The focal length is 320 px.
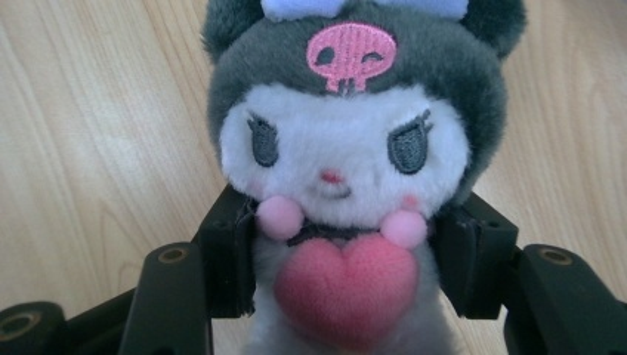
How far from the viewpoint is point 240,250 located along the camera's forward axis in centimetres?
7.0

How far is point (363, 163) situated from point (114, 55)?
0.149m

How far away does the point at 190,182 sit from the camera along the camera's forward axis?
153 millimetres

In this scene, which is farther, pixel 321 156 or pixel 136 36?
pixel 136 36

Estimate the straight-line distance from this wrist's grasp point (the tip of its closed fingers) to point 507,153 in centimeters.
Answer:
8.9

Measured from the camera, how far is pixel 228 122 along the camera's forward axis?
0.068 meters

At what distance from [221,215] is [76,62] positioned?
140mm

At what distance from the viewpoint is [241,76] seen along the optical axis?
65 millimetres

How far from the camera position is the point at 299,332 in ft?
0.212

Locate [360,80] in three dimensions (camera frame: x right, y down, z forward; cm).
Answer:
(0.9, -1.9, 6.2)

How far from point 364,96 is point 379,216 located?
0.025 m

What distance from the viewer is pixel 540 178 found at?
0.146 m

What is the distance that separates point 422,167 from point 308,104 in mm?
26

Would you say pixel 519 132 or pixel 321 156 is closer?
pixel 321 156

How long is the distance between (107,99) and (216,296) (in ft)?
0.426

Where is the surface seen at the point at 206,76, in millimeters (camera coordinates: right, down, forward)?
(-50, -48, 152)

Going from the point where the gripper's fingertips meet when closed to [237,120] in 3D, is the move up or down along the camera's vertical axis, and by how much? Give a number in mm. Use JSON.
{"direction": "up", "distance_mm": 18}

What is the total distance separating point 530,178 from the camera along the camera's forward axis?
0.146 meters

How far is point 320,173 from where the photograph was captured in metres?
0.065

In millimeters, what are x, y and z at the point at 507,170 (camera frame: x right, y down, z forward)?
(89, -3, 146)

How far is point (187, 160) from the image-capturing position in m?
0.153

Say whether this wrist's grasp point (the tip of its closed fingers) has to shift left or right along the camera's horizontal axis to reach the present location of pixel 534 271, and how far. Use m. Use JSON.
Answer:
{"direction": "right", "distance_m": 0.033}

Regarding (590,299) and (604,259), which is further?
(604,259)

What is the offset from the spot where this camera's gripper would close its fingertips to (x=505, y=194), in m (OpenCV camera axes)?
(0.079, 0.001, 0.034)

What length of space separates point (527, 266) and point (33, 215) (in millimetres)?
202
